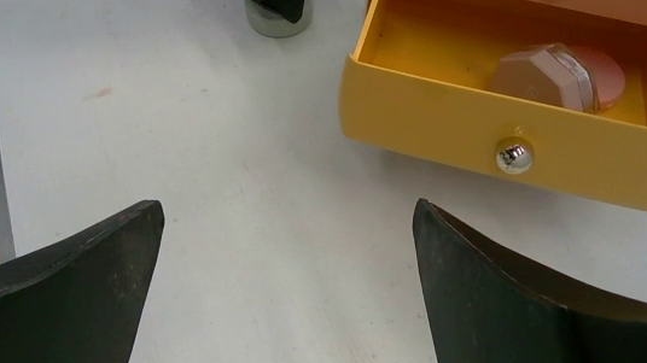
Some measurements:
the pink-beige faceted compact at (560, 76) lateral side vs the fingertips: right
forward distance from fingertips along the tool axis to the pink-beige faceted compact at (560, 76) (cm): 14
